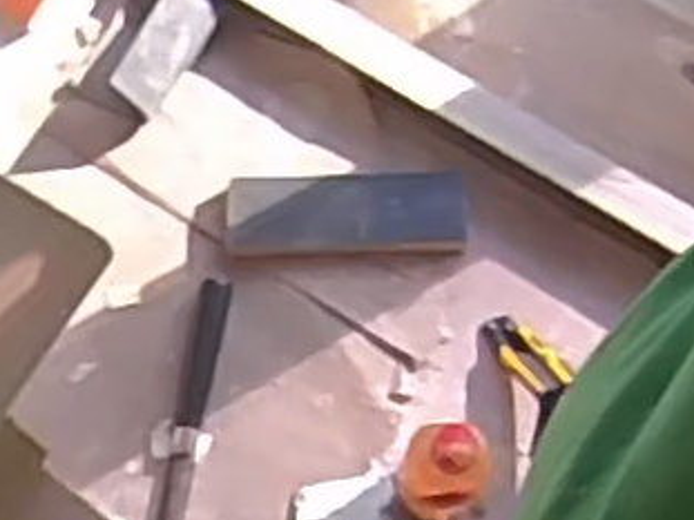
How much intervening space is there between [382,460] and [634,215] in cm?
24.9

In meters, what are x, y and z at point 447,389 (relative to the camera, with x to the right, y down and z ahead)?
(0.072, 0.092, 1.074)

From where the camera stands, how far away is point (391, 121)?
1117mm

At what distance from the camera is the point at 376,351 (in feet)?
3.535

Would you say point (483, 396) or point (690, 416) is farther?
point (483, 396)

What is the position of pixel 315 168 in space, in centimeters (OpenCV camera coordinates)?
(-2.3, -6.9, 112.5)

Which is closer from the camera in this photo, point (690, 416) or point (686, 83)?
point (690, 416)

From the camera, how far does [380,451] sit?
1.060 meters

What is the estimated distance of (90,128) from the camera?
3.685 feet

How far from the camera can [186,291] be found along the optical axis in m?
1.083

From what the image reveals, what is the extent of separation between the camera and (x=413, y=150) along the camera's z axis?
3.654 feet

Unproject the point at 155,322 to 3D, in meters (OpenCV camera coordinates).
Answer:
(-0.138, 0.045, 1.082)

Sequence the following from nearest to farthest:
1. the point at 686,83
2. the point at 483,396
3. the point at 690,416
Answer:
the point at 690,416 < the point at 483,396 < the point at 686,83

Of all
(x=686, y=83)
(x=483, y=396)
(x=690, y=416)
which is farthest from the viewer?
(x=686, y=83)

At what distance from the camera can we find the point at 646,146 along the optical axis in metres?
1.501

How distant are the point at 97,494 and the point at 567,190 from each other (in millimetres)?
397

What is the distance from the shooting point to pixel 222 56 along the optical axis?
113.5 centimetres

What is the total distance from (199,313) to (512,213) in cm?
23.8

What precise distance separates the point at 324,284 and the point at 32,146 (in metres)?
0.254

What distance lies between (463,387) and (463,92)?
0.700 feet

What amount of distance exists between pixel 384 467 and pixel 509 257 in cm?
17.6

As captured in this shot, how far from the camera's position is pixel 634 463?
335 mm
